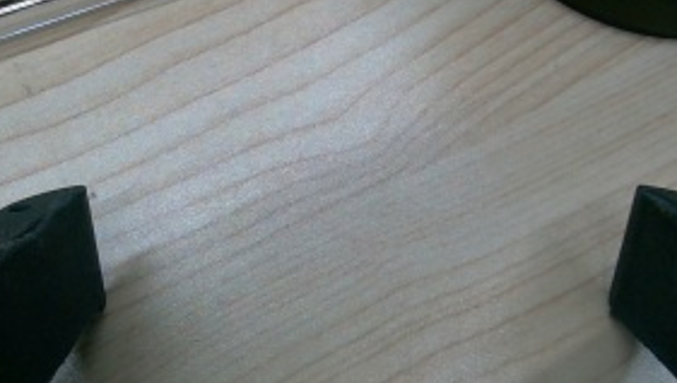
<question>Could you estimate how far the spot at <377, 314> is from the camera?
(A) 206 mm
(B) 99 mm
(C) 48 mm</question>
<answer>B</answer>
<question>Roughly how far is the spot at <425, 208> from the spot at <591, 278> in the actual scene?
(A) 60 mm
(B) 35 mm
(C) 100 mm</question>
<answer>B</answer>
<question>Which object has the greater depth, the spot at <504, 379> or the spot at <150, 92>?
(A) the spot at <150, 92>
(B) the spot at <504, 379></question>
<answer>A</answer>
<question>How far away from the viewer does the spot at <591, 278> sit?
(A) 630 mm
(B) 346 mm
(C) 190 mm
(D) 104 mm</question>
<answer>D</answer>
<question>What is the depth value of the spot at <572, 357>?
(A) 98 mm
(B) 197 mm
(C) 48 mm
(D) 397 mm</question>
<answer>A</answer>
<question>62 mm — is the spot at <425, 208> closer than that to the camera?
(A) Yes
(B) No</question>
<answer>B</answer>
<question>How far is the spot at <201, 357> from where the picture was taken?
(A) 94 mm
(B) 183 mm</question>
<answer>A</answer>
<question>Give an estimate of the distance between the spot at <150, 92> and the spot at <504, 379>.
(A) 44 mm
(B) 9 mm
(C) 95 mm
(D) 20 mm</question>
<answer>C</answer>
